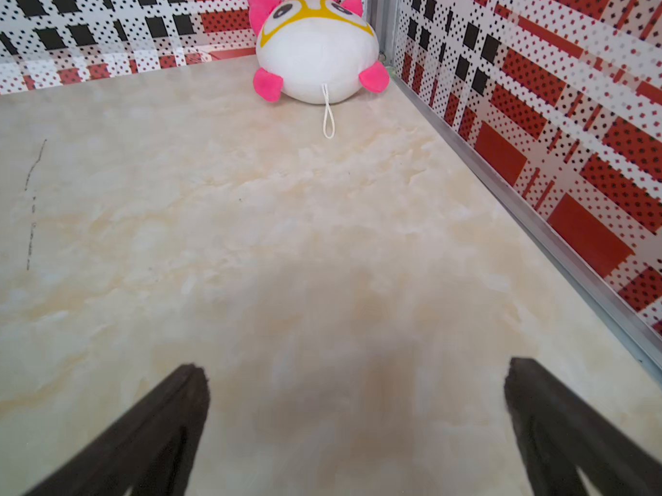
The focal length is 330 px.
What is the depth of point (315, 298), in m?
0.218
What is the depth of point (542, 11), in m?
0.270
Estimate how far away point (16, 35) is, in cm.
35.3
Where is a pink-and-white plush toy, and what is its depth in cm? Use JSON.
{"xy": [316, 39], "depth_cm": 30.7}
